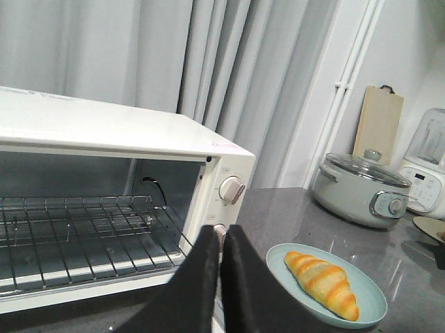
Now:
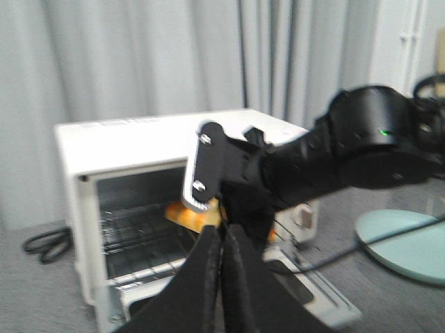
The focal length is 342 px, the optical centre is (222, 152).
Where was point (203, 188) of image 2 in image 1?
moved
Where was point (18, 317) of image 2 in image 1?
out of view
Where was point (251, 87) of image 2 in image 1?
[186, 95]
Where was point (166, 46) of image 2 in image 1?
[101, 25]
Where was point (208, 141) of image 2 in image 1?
moved
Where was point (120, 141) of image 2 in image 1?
[15, 111]
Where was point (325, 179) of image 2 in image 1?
moved
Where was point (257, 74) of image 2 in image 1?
[195, 83]
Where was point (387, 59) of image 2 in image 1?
[317, 101]
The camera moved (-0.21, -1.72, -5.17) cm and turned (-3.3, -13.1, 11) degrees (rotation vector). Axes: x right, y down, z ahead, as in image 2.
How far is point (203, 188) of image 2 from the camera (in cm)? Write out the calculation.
Same point in image 1: it moved, so can't triangulate
Depth by eye ≈ 27.1 cm
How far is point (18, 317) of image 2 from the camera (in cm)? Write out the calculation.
Same point in image 1: out of view, so can't triangulate
Depth by eye ≈ 43.3 cm
